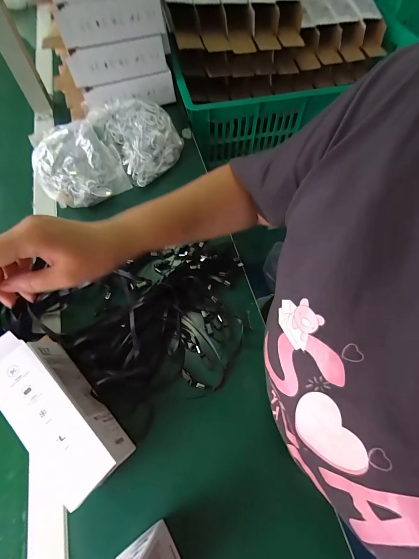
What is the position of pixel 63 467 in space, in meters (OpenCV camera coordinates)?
(-0.151, 0.195, 0.279)

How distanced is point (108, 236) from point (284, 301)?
0.602 ft

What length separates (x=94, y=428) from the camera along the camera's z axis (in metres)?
0.29

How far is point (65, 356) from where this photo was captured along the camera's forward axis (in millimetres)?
368

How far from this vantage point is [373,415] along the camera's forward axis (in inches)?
7.08

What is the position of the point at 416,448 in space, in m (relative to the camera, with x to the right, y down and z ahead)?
(0.127, 0.104, 0.166)

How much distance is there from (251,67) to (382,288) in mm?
749

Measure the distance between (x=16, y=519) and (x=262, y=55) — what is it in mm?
965

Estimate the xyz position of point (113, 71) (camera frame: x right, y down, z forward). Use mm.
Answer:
(-203, -442, 571)

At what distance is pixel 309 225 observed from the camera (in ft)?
0.69

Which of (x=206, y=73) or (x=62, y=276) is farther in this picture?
(x=206, y=73)

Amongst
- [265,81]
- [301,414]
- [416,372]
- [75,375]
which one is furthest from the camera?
[265,81]

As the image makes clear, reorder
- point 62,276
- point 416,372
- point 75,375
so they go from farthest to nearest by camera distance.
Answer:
point 75,375 → point 62,276 → point 416,372

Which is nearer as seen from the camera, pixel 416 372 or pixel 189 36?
pixel 416 372

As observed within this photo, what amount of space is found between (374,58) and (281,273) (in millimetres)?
898

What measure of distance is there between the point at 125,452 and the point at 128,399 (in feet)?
0.20

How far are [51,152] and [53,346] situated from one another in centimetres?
35.1

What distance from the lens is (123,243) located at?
0.936 ft

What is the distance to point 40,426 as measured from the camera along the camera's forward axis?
288mm

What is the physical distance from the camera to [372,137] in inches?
6.84

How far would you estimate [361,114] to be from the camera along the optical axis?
7.11 inches

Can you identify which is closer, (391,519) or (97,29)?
(391,519)

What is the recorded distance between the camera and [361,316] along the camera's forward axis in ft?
0.59
